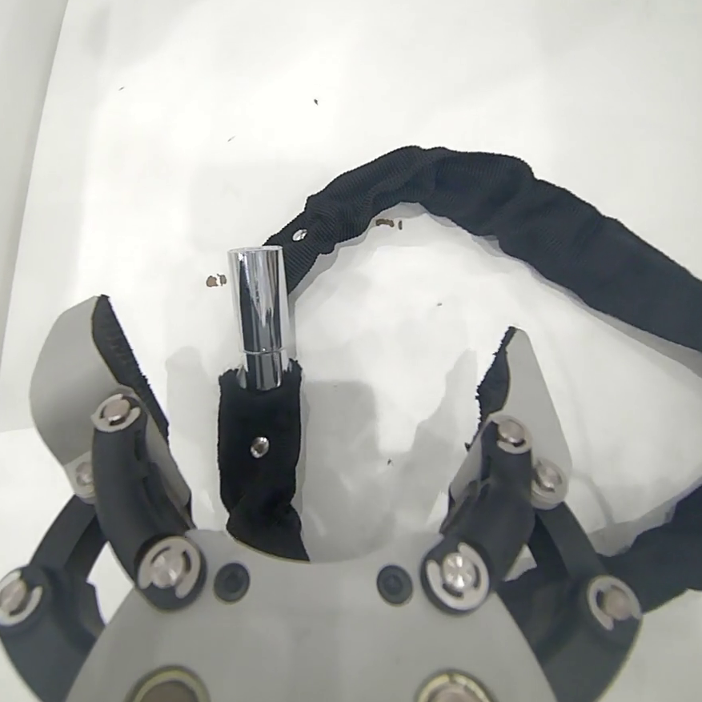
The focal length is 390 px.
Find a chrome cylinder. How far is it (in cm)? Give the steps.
Position in the image: (258, 290)
Opposite edges: (255, 247), (268, 389)
Span in pixels = sqrt((268 - 255)^2 + (389 - 247)^2) = 143 px
True span: about 4.8 cm
Depth = focal length * true span / span in pixels = 390 * 4.8 / 143 = 13.1 cm
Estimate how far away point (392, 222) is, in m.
0.173
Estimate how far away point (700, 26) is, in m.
0.186
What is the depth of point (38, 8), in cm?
21.3
